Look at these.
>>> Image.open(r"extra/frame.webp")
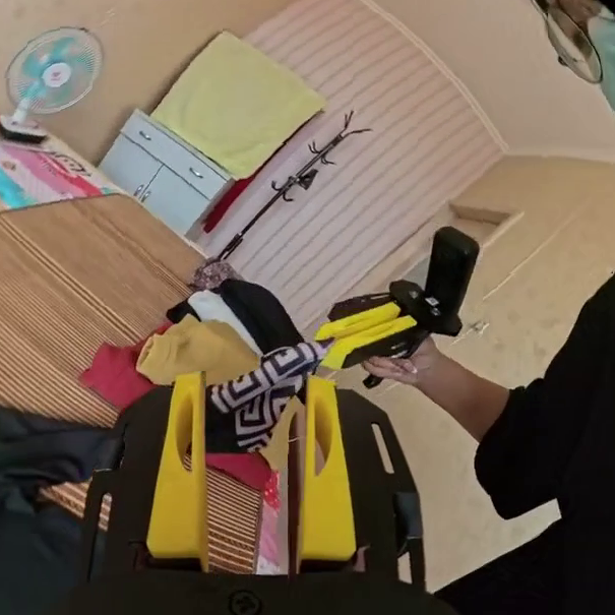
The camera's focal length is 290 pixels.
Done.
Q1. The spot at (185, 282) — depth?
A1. 82.2 cm.

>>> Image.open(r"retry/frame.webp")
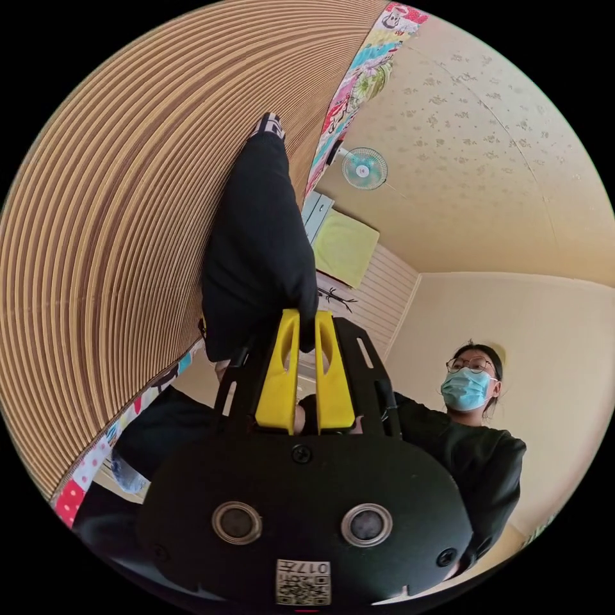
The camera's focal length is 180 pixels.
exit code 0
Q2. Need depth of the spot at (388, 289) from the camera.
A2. 322.5 cm.

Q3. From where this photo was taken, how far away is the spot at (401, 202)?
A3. 170.0 cm.

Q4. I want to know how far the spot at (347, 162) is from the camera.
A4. 119.2 cm.

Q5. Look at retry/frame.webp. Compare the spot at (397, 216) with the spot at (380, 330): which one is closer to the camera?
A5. The spot at (397, 216).

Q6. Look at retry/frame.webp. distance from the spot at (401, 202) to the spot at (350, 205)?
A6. 79.2 cm.

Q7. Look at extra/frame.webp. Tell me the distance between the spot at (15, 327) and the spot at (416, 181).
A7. 289.0 cm.

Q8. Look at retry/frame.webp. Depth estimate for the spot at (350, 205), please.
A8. 226.9 cm.

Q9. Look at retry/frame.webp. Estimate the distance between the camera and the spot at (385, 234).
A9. 256.8 cm.

